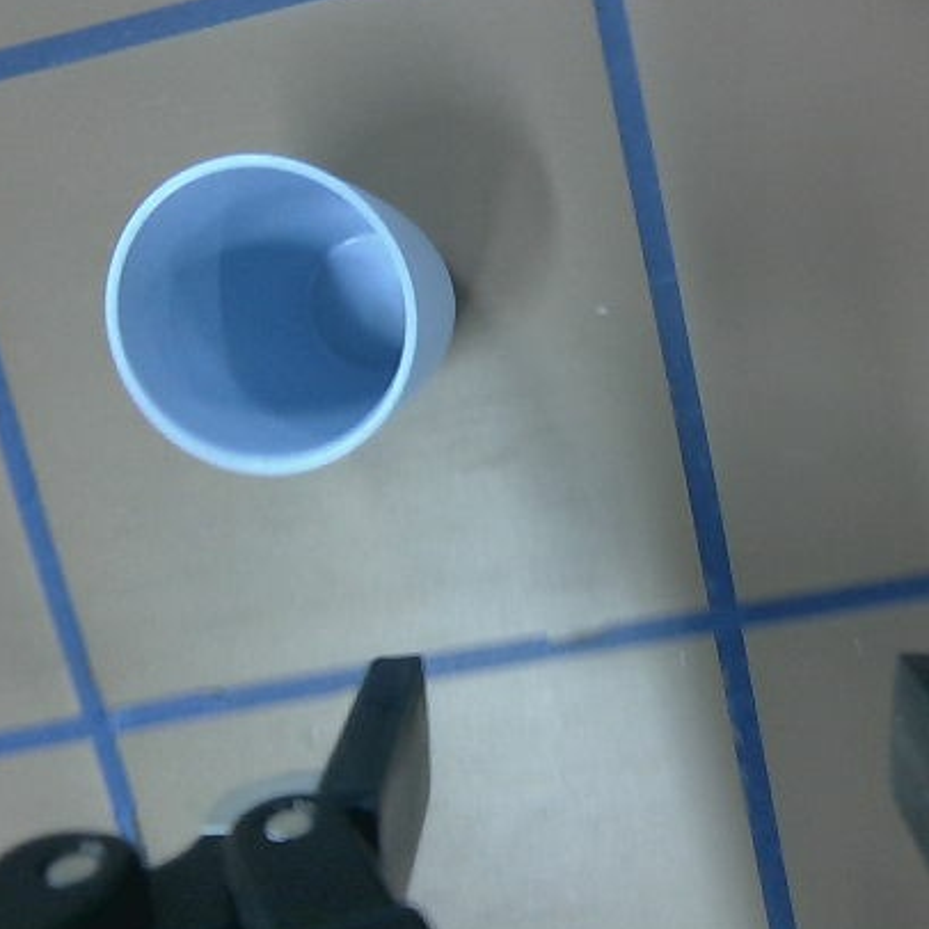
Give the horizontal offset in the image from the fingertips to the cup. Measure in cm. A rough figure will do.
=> It's 11cm to the left.
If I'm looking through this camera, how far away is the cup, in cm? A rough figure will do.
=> Somewhere near 35cm.
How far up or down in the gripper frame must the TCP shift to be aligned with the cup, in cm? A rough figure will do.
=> Looks like 4cm up.
